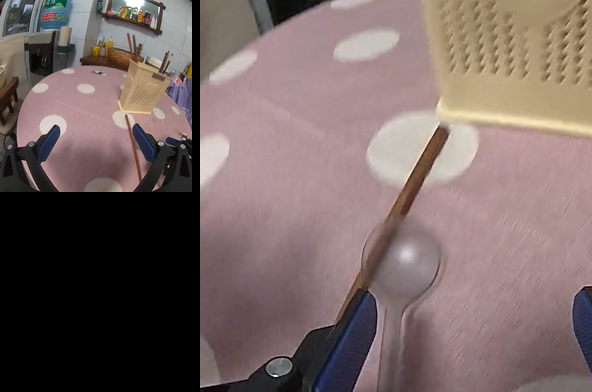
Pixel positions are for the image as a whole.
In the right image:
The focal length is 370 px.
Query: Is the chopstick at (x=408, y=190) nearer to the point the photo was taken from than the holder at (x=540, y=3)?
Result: No.
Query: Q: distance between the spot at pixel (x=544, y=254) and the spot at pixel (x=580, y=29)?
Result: 11.9 cm.
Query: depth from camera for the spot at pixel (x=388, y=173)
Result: 22.0 cm.
